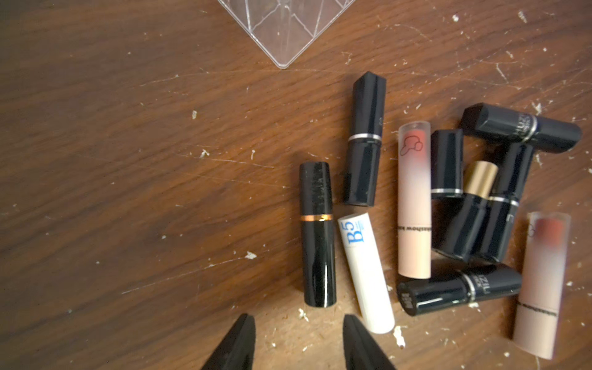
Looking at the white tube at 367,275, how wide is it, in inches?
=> 0.8 inches
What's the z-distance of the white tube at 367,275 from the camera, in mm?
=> 125 millimeters
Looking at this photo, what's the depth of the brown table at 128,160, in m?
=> 0.128 meters
